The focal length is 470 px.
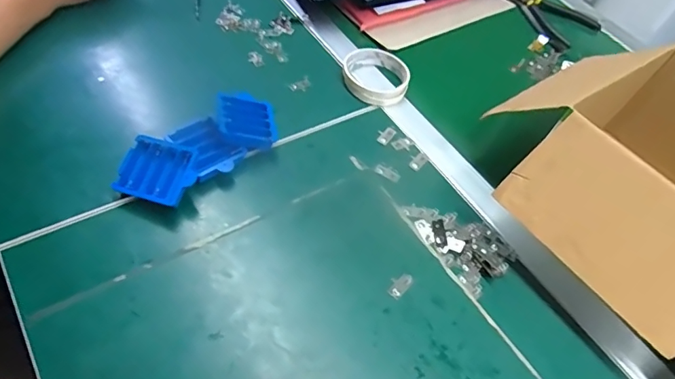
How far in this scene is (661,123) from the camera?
610mm

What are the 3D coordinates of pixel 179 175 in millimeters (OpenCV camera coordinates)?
(-158, -13, 460)

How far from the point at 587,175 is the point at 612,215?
4.1 cm

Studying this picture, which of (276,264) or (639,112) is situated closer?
(276,264)

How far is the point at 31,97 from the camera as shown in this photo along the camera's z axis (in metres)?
0.54

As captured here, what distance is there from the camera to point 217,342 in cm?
39.6

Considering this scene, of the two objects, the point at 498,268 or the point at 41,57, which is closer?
the point at 498,268

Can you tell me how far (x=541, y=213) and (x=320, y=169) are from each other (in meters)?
0.23

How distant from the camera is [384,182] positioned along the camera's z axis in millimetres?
540

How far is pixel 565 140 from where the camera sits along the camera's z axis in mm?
454

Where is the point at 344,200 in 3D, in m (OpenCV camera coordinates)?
(0.007, 0.012, 0.515)

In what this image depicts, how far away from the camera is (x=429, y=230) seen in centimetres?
50.5

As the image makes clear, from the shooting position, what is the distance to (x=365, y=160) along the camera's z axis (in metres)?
0.55

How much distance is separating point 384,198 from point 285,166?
11.5cm

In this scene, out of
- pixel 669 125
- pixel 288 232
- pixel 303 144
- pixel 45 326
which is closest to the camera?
pixel 45 326

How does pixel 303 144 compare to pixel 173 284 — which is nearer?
pixel 173 284

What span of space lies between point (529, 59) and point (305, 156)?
397 millimetres

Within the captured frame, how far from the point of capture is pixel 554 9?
814 millimetres

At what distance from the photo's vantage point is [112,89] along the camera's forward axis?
1.813 ft

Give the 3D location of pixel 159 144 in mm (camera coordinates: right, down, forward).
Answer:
(-183, -46, 473)

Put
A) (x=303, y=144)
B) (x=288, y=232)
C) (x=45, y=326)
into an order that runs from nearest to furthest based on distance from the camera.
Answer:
(x=45, y=326)
(x=288, y=232)
(x=303, y=144)

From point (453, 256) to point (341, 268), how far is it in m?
0.12

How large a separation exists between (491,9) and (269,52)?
38.7 cm
